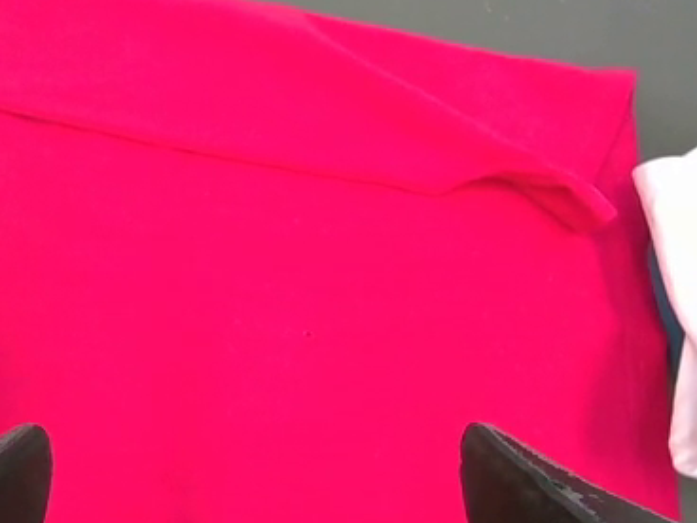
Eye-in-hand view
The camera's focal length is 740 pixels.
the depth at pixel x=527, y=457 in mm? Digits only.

123

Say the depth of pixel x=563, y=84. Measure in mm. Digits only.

478

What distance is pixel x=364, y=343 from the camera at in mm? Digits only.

391

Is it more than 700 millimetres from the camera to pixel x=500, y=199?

no

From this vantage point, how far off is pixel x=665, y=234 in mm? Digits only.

393

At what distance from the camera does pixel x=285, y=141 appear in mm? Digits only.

431

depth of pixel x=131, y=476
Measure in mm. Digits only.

340

